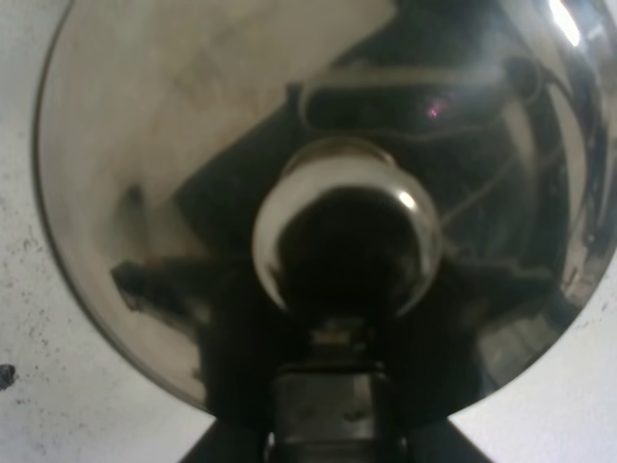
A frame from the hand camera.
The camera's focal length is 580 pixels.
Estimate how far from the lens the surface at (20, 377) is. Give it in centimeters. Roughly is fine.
19 cm.
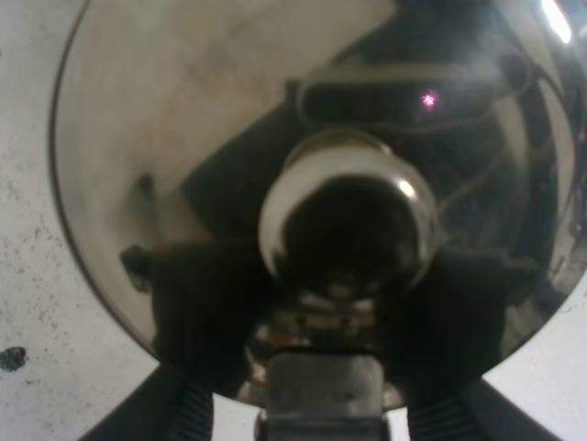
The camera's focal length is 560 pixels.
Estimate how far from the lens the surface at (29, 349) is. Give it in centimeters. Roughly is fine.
18 cm.
